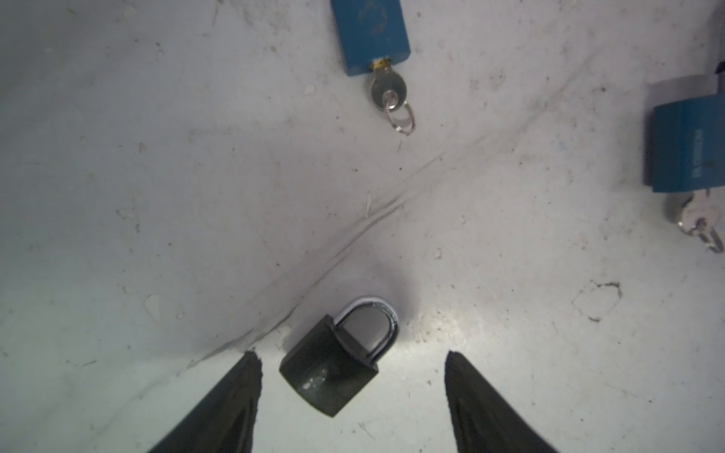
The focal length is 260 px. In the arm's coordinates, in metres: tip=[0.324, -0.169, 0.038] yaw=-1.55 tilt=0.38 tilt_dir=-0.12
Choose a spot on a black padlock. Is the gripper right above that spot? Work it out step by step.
Black padlock: pixel (329, 373)
Where the gripper would land: (352, 353)
Offset right in the picture ≈ -0.010 m
Offset up in the picture ≈ -0.008 m
Picture right, in the arm's axes = (cos(yaw), sin(yaw)) = (cos(-1.55), sin(-1.55)) = (0.021, -1.000)
Picture up, in the arm's axes = (-sin(yaw), cos(yaw)) = (1.000, 0.021)
Move = offset right × picture right + offset up × picture up = -0.010 × (0.021, -1.000) + (-0.008) × (1.000, 0.021) = (-0.008, 0.010) m
Target = tip + move = (0.324, -0.169) + (-0.008, 0.010) = (0.316, -0.159) m
Distance to move = √((-0.008)² + 0.010²) = 0.013 m
Lined up (within 0.02 m)? 0.013 < 0.02, so yes
